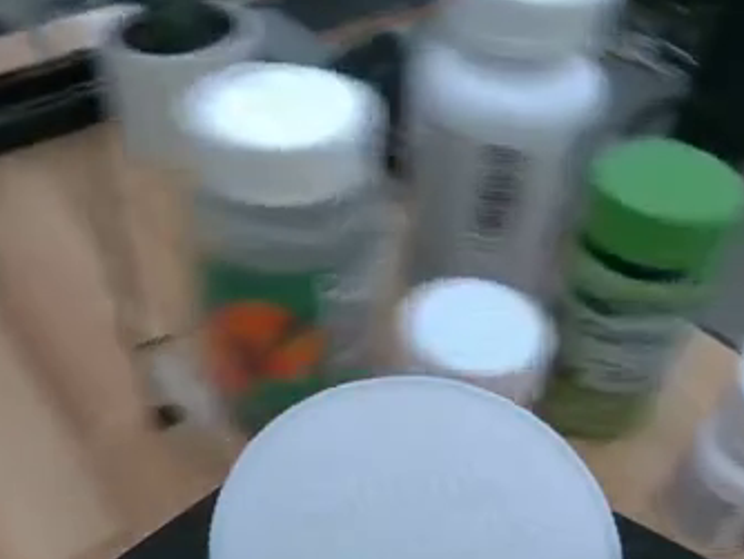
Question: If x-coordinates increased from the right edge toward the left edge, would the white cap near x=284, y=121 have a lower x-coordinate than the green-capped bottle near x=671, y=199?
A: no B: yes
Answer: A

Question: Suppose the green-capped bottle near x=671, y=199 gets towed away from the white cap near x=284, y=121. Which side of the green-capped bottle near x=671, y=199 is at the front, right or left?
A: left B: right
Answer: B

